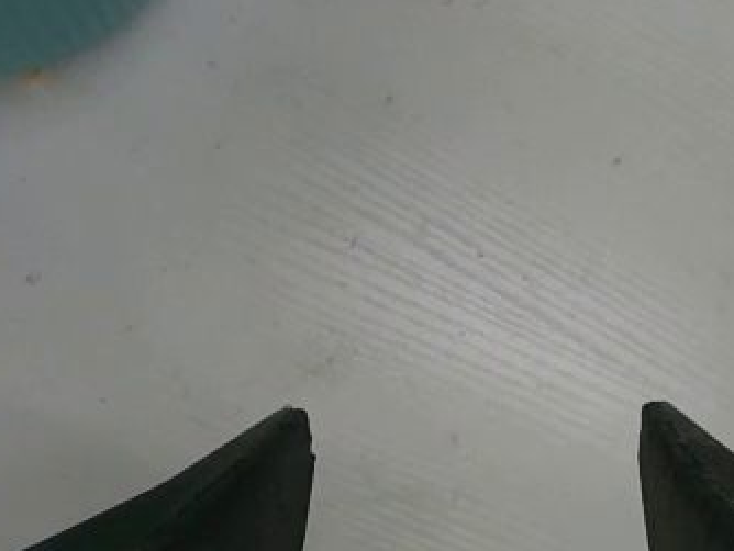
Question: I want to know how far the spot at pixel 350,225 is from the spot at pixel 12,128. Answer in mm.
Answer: About 110 millimeters, straight-line.

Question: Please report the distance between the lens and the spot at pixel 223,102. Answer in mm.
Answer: About 304 millimeters from the camera.

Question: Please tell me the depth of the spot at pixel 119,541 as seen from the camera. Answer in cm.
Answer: Depth: 9.3 centimeters.

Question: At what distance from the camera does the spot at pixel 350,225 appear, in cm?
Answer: Depth: 30.4 centimeters.

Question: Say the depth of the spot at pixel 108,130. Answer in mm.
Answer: 299 millimeters or so.

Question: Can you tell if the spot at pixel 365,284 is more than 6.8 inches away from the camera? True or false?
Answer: true

